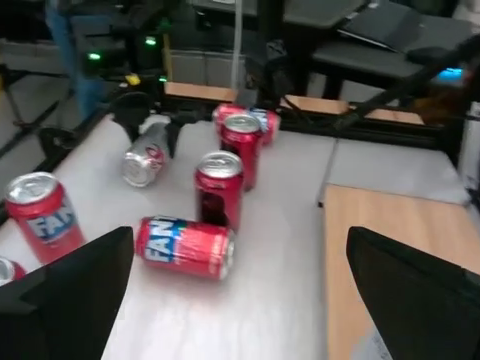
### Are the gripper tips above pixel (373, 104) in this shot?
No.

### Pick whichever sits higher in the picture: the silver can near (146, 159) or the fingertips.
In the picture, the silver can near (146, 159) appears higher than the fingertips.

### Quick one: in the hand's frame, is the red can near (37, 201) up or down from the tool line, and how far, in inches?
It's 3.4 inches down in the gripper's frame.

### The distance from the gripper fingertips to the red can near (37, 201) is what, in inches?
Something like 12.4 inches.

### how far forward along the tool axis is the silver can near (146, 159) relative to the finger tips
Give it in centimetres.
Approx. 40.8 centimetres.

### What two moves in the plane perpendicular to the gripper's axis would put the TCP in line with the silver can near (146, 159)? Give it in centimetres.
It's 11.1 centimetres left and 8.8 centimetres down.

